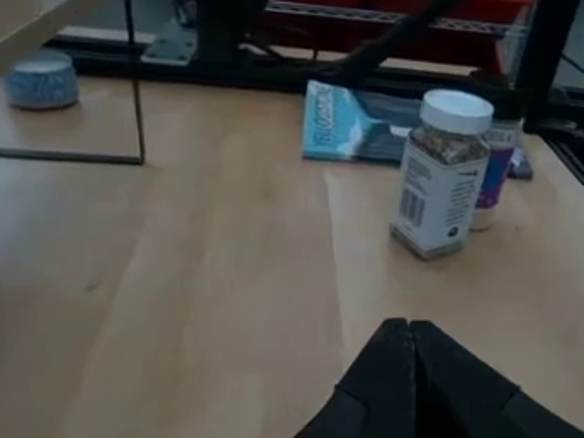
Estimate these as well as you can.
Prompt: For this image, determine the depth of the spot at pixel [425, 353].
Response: 85 millimetres

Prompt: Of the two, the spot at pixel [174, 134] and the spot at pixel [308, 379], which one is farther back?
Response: the spot at pixel [174, 134]

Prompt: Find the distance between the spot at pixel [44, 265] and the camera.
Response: 349 millimetres

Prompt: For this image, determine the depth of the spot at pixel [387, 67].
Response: 685 millimetres

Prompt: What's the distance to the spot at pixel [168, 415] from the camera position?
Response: 258 millimetres

